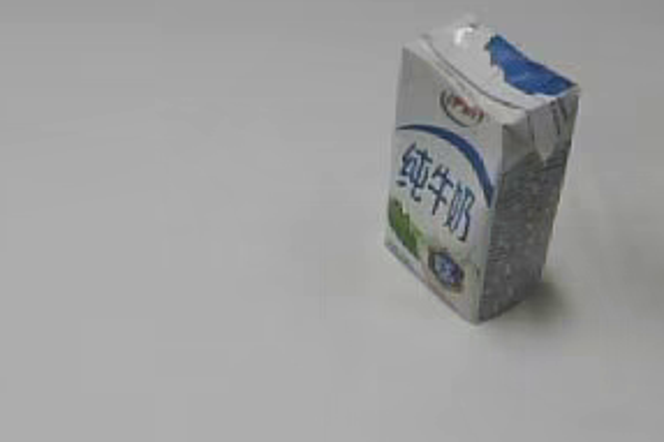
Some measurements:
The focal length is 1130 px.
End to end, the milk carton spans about 11.3 cm.
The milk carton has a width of 7.2 cm.
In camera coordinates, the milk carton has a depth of 42.6 cm.
